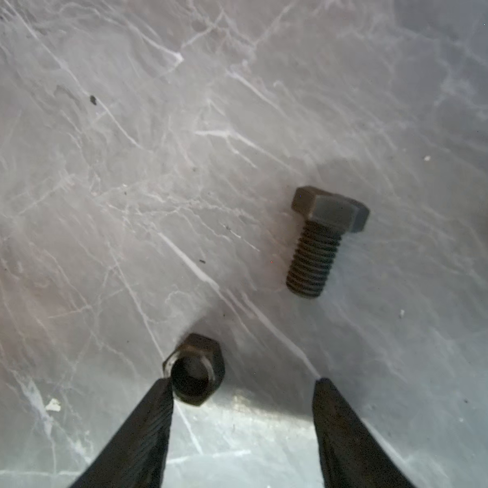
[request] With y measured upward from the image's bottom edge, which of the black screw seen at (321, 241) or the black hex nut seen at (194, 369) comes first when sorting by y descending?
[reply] the black screw
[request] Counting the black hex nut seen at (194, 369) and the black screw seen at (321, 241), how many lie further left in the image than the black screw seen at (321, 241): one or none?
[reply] one
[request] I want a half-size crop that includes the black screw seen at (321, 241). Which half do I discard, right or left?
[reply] left
